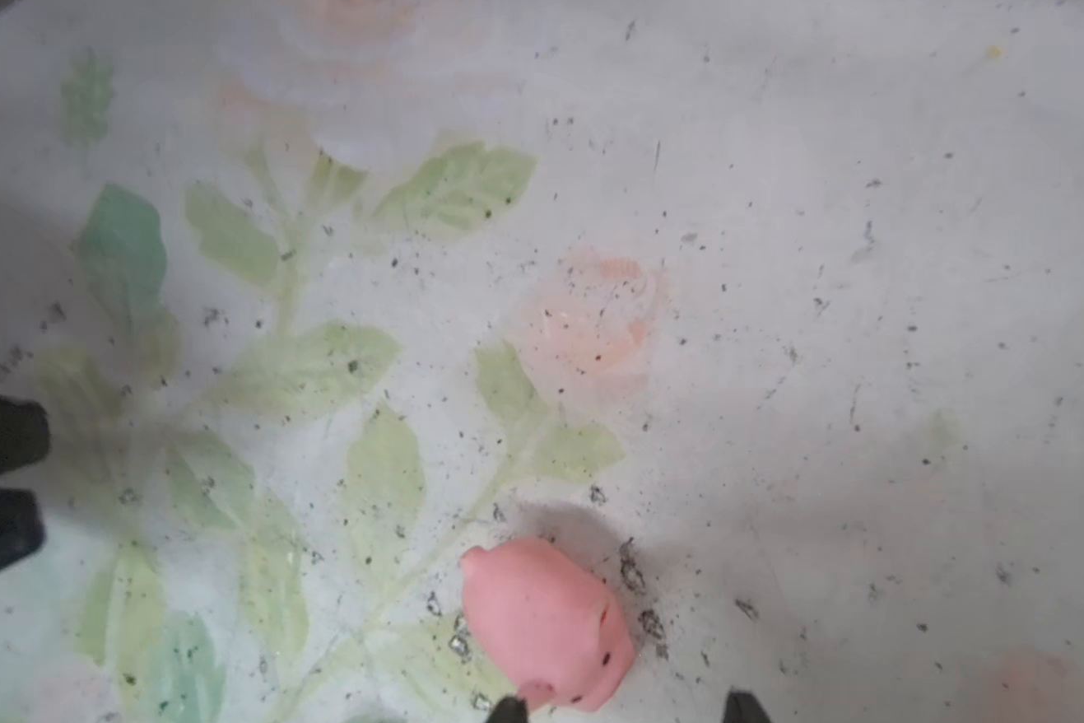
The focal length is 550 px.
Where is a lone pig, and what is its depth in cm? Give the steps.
Position in the image: (546, 622)
Edge pixels: (492, 547), (608, 699)
Span in pixels = sqrt((608 - 492)^2 + (699 - 547)^2) = 191 px
True span: about 4.6 cm
Distance = focal length * true span / span in pixels = 550 * 4.6 / 191 = 13.2 cm
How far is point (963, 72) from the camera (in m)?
0.173
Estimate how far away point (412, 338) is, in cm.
17.4
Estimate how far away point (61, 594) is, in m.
0.171
